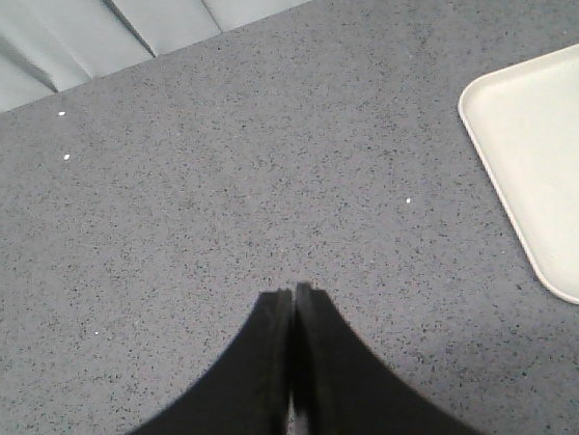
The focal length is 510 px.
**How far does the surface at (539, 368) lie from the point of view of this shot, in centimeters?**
33.9 centimeters.

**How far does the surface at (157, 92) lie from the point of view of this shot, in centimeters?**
60.0 centimeters.

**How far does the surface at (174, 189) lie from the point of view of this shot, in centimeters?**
51.7 centimeters.

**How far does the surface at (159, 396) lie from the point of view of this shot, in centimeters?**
41.2 centimeters.

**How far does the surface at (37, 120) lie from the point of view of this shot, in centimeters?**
64.4 centimeters.

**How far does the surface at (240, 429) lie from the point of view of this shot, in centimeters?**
6.6 centimeters.

